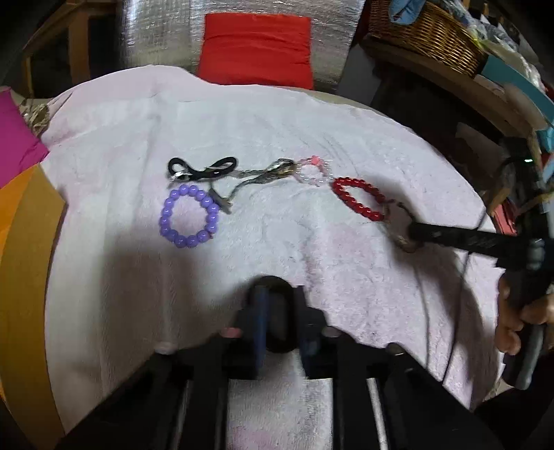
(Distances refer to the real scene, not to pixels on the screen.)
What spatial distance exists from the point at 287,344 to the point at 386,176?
24.7cm

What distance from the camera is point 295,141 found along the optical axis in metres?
0.26

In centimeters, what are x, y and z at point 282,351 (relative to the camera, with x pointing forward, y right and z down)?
(11.0, 0.3, 6.5)

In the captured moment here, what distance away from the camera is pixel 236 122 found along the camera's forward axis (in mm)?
276

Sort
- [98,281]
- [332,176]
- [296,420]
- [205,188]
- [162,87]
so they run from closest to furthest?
1. [296,420]
2. [98,281]
3. [205,188]
4. [332,176]
5. [162,87]

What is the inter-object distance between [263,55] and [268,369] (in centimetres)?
79.5

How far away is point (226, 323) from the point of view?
0.402 ft

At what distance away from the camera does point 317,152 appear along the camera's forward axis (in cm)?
24.9

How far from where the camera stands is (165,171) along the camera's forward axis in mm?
193

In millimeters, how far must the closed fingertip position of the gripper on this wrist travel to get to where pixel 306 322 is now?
45

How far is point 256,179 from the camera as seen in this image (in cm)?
19.7

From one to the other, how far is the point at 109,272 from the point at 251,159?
0.18m

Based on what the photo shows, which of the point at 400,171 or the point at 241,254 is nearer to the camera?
the point at 241,254

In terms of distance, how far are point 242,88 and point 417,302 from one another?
51.5cm

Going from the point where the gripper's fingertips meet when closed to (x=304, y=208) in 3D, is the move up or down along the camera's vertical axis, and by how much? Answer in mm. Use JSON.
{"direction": "up", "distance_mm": 60}

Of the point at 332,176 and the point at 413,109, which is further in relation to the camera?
the point at 413,109

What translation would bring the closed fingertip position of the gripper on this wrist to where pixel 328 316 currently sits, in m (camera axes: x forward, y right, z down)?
(0.004, 0.035, 0.019)

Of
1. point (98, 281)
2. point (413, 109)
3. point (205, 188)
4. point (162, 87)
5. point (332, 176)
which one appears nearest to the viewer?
point (98, 281)

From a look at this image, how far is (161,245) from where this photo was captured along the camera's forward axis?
5.78 inches

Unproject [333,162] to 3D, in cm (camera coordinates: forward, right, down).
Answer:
(24.2, 7.0, -9.2)

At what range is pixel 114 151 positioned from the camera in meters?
0.21

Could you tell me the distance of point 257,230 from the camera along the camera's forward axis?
166 millimetres

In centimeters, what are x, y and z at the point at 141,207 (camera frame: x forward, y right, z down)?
(16.3, -12.2, -2.8)

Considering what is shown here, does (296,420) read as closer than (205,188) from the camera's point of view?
Yes

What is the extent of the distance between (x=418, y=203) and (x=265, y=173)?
8.19 inches

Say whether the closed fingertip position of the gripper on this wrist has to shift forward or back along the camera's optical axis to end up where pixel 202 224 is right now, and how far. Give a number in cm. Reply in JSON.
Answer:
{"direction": "forward", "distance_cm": 3.2}

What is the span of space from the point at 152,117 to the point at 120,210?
23.3 cm
